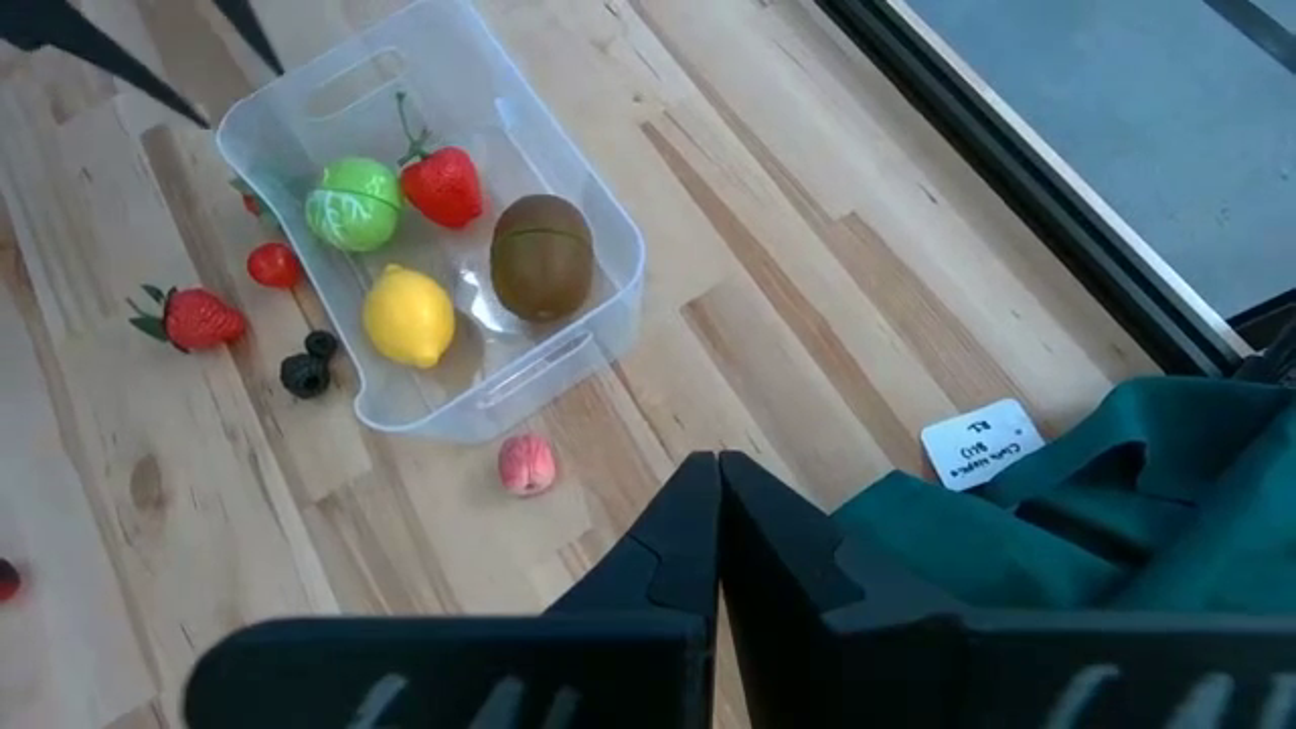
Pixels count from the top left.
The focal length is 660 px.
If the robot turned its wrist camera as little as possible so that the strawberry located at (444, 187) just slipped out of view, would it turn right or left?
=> right
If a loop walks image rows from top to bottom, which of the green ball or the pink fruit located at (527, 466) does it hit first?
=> the green ball
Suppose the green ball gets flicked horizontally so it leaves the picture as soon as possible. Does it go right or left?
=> left
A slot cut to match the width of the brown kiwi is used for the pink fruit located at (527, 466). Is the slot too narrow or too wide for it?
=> too wide
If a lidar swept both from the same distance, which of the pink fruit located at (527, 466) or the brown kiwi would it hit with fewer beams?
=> the pink fruit
